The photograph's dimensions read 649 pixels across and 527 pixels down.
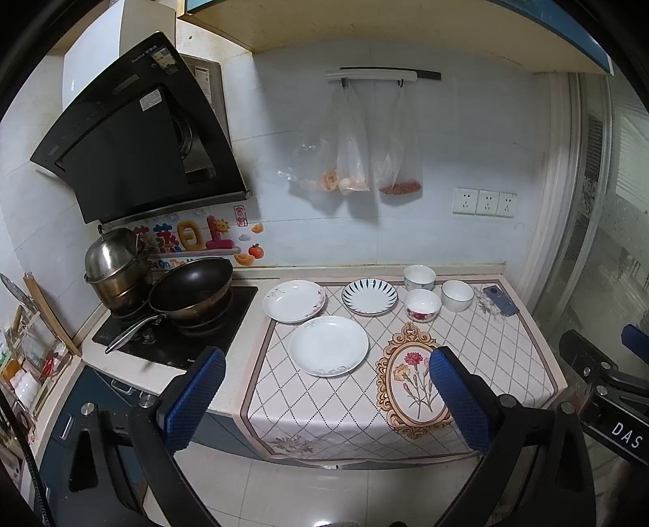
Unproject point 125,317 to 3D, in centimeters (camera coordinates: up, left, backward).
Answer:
(-17.1, 78.8, -73.2)

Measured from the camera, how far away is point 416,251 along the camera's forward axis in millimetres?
858

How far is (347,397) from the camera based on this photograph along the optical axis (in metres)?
0.53

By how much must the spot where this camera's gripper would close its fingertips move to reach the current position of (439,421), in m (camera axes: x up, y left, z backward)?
(-0.297, -0.255, -0.318)

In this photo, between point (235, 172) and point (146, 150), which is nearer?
point (146, 150)

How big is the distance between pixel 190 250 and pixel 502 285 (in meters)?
1.27

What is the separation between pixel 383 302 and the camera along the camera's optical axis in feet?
2.62

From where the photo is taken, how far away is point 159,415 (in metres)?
0.06

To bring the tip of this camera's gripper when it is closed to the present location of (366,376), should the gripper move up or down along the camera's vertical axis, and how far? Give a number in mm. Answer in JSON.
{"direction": "down", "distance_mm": 219}

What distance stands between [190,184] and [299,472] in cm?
132.0

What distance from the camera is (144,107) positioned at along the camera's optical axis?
0.38m

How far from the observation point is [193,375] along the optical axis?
0.09 metres

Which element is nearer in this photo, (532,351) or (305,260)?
(532,351)

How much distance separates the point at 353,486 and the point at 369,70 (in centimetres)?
159.2

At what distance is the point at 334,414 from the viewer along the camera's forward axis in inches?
19.57

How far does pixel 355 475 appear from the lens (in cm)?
90.2

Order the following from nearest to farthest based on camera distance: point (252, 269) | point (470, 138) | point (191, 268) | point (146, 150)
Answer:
point (146, 150), point (470, 138), point (191, 268), point (252, 269)

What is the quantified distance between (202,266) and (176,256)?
24.1 cm

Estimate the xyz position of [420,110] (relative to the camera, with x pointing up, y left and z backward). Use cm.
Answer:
(47.7, -27.5, -57.5)

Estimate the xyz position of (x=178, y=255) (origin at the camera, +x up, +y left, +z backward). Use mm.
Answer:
(81, 646, -952)

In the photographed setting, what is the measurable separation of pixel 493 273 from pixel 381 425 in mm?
763

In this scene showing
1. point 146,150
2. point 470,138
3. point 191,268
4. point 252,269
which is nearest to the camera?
point 146,150

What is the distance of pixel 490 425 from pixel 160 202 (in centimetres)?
97.6

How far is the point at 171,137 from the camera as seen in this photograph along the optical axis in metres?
0.46

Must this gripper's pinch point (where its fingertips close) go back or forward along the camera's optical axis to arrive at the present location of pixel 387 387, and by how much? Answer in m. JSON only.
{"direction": "forward", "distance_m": 0.413}

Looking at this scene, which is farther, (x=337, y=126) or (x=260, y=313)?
(x=260, y=313)

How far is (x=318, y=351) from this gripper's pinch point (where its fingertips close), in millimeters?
554
